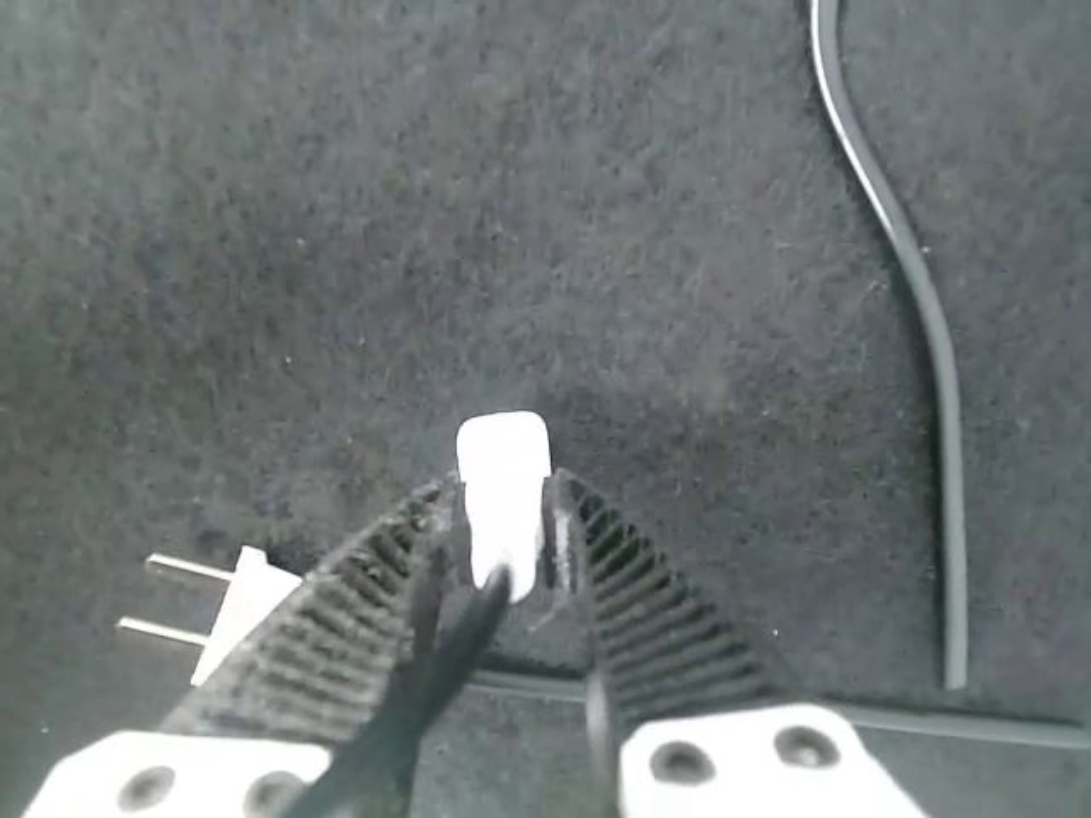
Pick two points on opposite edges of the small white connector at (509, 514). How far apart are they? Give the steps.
True size ≈ 3.1 cm
Edge pixels: (498, 413), (519, 599)
Size in the image = √((519 − 498)² + (599 − 413)²) = 187 px
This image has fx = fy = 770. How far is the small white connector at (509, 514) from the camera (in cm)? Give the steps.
Distance = focal length × true size / size in the image = 770 × 3.1 / 187 = 12.8 cm
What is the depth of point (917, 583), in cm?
14.5
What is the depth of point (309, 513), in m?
0.145
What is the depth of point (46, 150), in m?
0.129
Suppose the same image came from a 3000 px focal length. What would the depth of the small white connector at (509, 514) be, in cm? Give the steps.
Distance = focal length × true size / size in the image = 3000 × 3.1 / 187 = 49.7 cm
